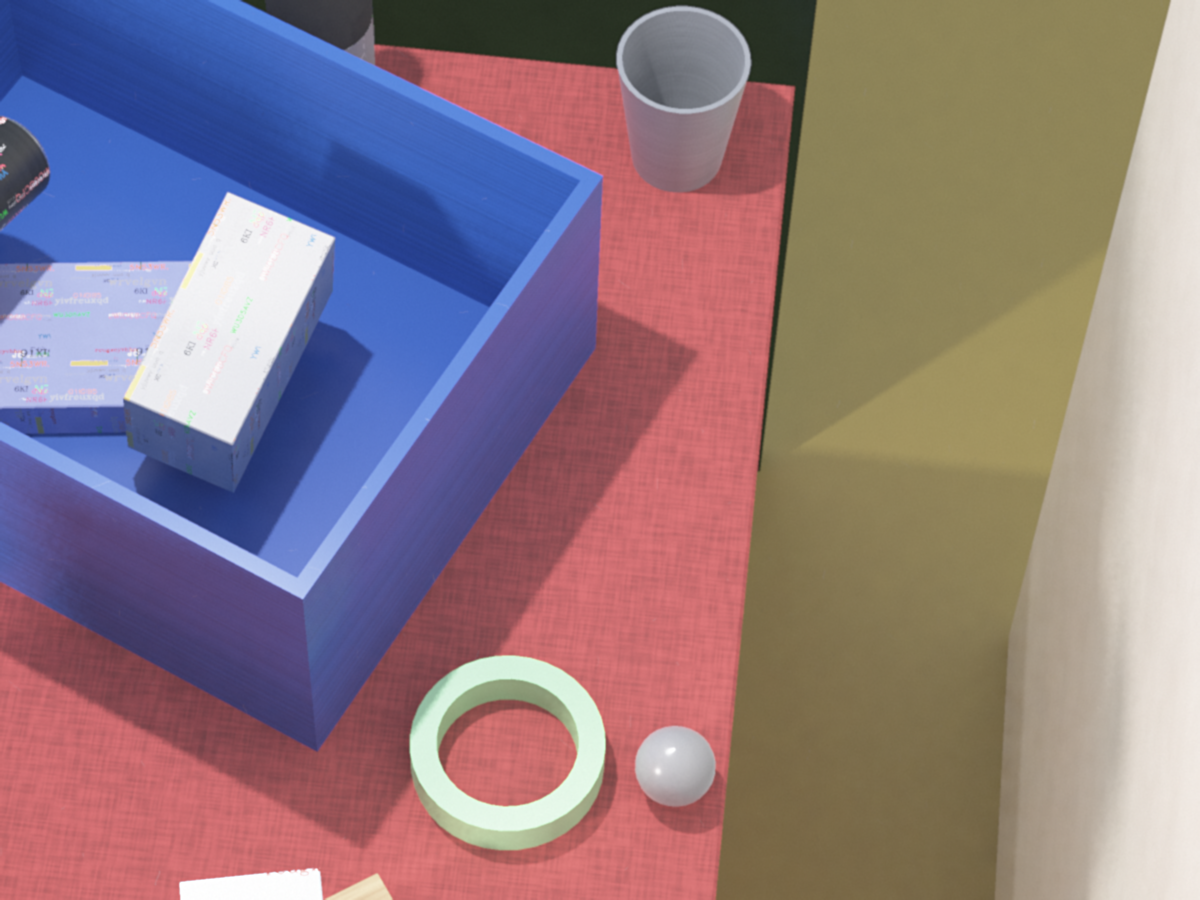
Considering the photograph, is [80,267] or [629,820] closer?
[629,820]

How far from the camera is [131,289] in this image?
6.735 ft

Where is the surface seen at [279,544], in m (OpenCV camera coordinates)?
(-0.178, 0.052, 2.002)

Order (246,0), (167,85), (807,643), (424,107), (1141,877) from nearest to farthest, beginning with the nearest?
(1141,877) → (424,107) → (167,85) → (246,0) → (807,643)

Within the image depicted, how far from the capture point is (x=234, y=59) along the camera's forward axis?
6.632 feet

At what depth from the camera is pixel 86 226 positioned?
211.0 cm

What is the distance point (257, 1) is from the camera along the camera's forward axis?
238.3 centimetres

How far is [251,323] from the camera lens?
194.9 cm

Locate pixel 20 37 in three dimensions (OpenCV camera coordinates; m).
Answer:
(-0.342, -0.243, 2.130)

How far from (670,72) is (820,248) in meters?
0.821

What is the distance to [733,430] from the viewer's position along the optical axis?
2051 mm

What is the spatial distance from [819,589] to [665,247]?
705mm

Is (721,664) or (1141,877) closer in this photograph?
(1141,877)

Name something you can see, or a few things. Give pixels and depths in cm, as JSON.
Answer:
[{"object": "ball", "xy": [675, 766], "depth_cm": 189.6}]

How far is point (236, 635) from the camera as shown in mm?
1874

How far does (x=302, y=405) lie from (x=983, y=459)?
91.5 centimetres

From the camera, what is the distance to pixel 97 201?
2119 mm

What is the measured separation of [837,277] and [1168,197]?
3.040 ft
